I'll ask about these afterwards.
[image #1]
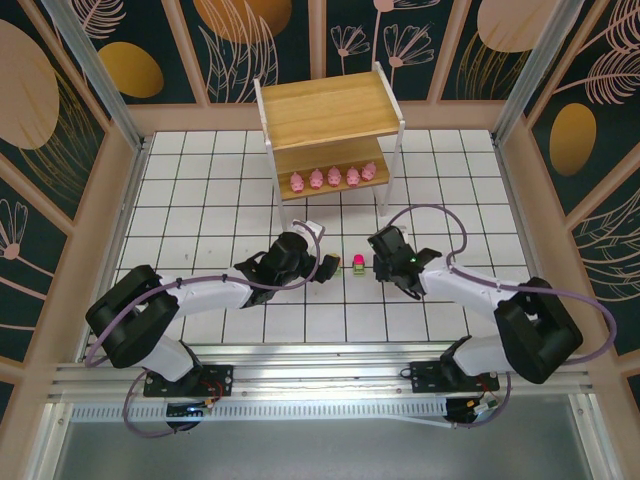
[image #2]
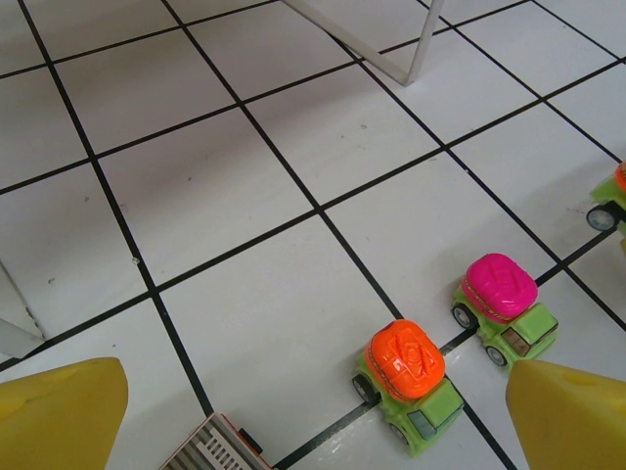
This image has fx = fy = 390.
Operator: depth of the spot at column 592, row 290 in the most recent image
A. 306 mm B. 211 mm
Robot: B
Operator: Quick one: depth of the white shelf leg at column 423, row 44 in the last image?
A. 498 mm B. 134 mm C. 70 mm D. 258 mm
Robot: D
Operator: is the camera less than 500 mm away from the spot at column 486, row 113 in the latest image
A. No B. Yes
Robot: B
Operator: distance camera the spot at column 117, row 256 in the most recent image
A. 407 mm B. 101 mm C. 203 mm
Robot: C
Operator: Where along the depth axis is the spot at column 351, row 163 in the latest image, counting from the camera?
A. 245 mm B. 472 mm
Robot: A
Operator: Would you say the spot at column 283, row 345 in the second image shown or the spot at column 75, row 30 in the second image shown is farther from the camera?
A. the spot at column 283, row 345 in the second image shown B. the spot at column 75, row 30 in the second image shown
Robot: B
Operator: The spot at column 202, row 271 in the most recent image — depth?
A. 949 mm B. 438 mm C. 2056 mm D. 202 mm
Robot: D
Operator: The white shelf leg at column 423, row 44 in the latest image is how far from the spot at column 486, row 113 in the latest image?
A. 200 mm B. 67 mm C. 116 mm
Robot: B
